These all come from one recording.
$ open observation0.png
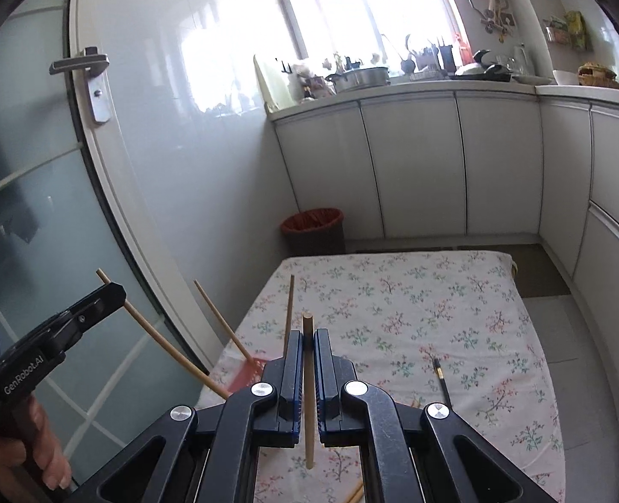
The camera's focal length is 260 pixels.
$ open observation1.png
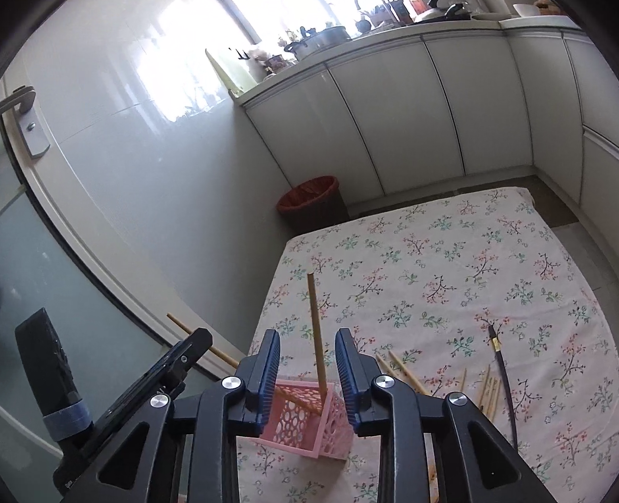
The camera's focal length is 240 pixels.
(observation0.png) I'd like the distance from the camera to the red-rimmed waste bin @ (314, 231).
99 cm

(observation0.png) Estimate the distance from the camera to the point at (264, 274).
100 cm

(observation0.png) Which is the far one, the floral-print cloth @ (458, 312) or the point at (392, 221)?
The point at (392, 221)

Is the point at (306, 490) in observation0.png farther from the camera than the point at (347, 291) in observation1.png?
Nope

